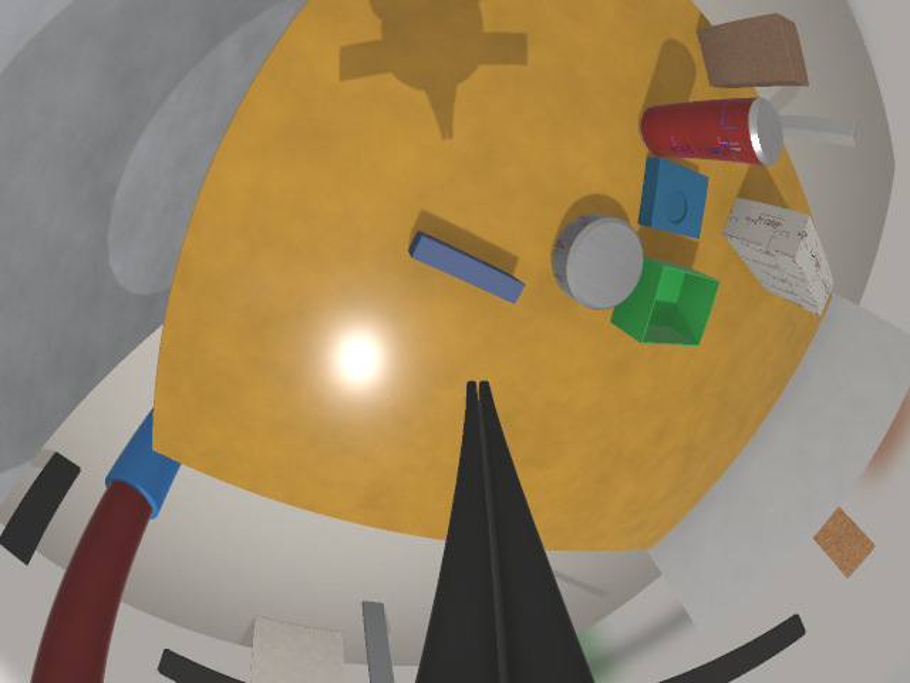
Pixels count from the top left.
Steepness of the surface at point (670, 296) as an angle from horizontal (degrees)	2
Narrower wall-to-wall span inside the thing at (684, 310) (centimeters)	7.3
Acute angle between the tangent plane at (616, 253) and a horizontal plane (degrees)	0
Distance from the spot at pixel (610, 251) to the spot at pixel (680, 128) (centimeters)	12.8
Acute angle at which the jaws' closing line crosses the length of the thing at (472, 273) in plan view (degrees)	28
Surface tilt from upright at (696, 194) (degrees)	90
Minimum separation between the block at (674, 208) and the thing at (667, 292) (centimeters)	3.0
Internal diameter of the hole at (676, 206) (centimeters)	3.5
